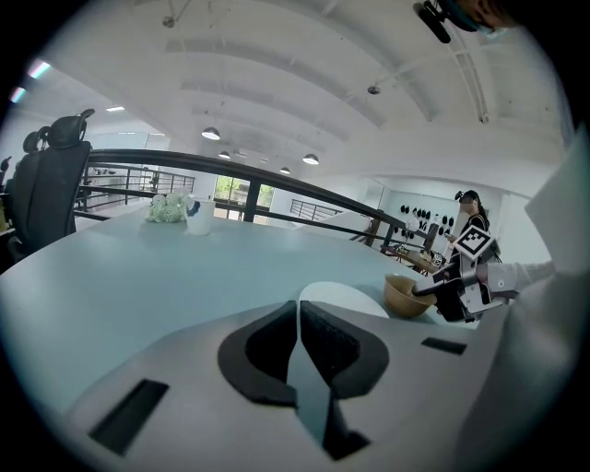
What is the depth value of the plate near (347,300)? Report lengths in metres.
Approximately 0.24 m.
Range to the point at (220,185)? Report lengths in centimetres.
Its depth is about 648 cm.
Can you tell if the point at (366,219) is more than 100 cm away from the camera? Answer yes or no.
Yes
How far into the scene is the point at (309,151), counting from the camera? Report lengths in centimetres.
Somewhere near 542 cm.
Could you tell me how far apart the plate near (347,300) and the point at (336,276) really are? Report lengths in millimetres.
Estimated: 93 mm.
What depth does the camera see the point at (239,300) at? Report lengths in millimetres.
It's roughly 175 mm from the lens.
